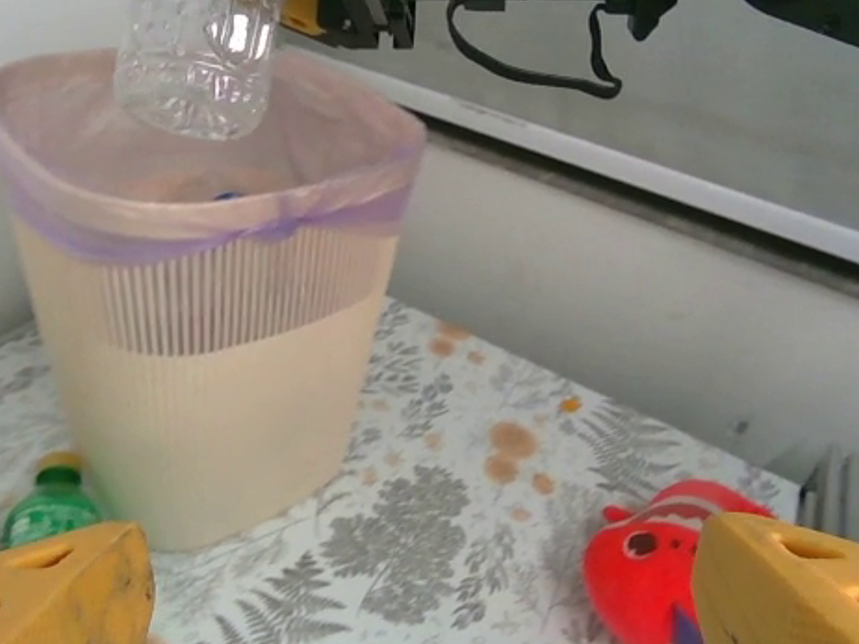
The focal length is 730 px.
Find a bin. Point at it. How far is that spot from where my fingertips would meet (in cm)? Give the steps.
Where the fingertips would meet: at (422, 554), depth ≈ 9.3 cm
Bin: at (206, 277), depth ≈ 39.2 cm
Forward = object depth - fingertip depth = 39.2 - 9.3 = 29.9 cm
Right of the fingertips ≈ -11.0 cm
Down from the fingertips ≈ -3.8 cm
Total distance = √(forward² + right² + down²) = √(29.9² + (-11.0)² + (-3.8)²) = 32.1 cm
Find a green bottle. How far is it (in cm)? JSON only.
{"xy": [54, 509], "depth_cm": 47.9}
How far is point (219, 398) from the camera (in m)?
0.453
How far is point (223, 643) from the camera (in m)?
0.483
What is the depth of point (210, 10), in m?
0.301
